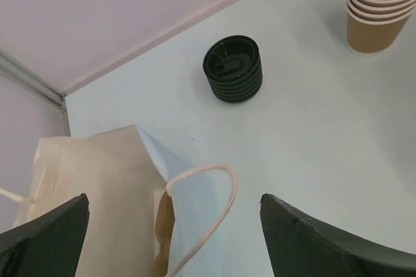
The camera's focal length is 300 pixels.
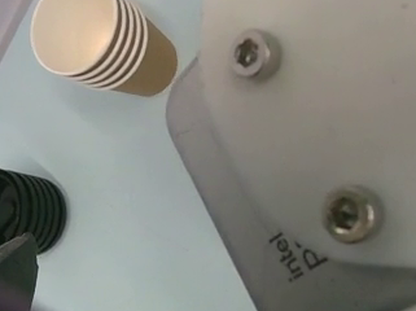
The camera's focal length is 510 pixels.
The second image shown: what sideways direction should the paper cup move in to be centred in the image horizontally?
right
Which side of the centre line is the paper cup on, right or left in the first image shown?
right
